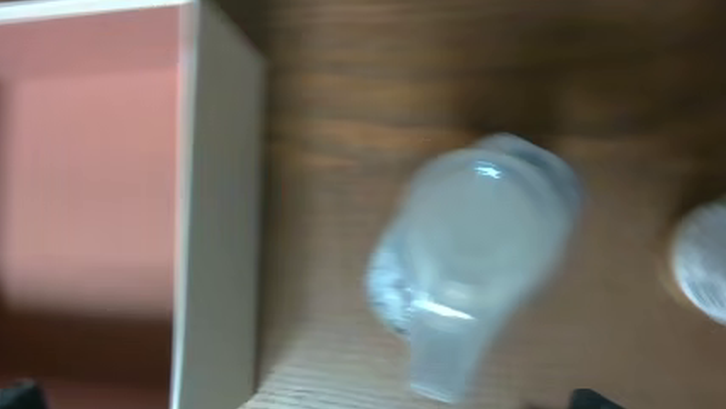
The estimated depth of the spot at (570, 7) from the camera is 0.290 m.
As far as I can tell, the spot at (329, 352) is 0.289 m from the camera.
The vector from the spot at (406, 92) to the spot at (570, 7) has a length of 0.089 m.
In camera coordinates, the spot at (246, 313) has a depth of 0.279 m.
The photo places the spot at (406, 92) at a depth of 0.297 m.
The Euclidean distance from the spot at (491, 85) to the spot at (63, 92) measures 0.254 m.
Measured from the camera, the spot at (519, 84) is 0.290 m away.
